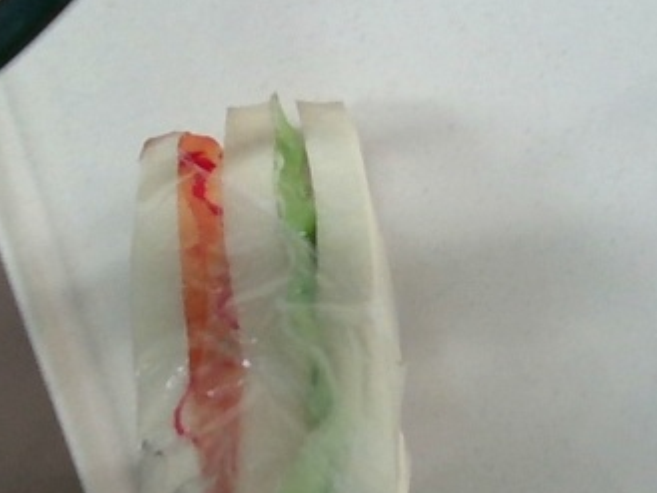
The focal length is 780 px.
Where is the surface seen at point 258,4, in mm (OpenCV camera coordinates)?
(-18, -62, 204)

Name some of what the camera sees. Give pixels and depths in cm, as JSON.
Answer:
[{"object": "sandwich", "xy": [262, 400], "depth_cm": 11.3}]

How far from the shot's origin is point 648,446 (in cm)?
20.9

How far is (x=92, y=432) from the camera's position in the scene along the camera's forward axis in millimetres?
234

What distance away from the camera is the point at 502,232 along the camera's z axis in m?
0.204

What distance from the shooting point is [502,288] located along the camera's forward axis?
207 mm

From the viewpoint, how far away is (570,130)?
0.196 metres

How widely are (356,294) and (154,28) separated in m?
0.120

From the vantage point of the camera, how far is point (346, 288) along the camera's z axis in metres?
0.122

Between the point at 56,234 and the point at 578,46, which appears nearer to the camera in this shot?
the point at 578,46

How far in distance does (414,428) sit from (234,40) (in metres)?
0.118

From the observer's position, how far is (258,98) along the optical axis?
20.9 centimetres

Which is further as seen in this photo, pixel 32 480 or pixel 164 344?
pixel 32 480

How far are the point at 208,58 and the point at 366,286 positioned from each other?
0.358 feet

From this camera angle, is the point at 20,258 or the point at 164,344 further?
the point at 20,258

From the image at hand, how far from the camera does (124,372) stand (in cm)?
23.1

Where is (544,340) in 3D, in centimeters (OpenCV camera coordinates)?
(5.9, 2.6, 20.8)

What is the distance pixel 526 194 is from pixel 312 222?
0.301 feet
